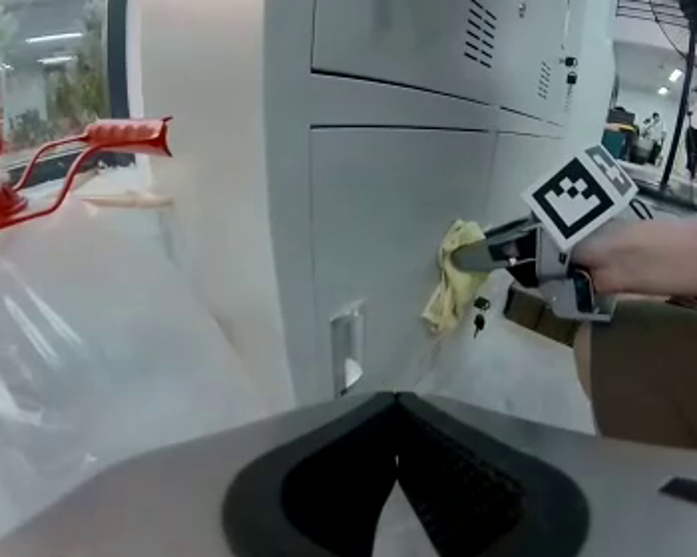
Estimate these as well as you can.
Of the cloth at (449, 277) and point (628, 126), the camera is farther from point (628, 126).
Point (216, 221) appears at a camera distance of 24.1 cm.
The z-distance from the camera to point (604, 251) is 20.3 cm.
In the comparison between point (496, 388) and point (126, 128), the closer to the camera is point (126, 128).
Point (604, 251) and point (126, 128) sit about 36.1 cm from each other.
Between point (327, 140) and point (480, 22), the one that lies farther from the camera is point (480, 22).
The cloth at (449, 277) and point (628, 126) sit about 548.2 cm from each other.
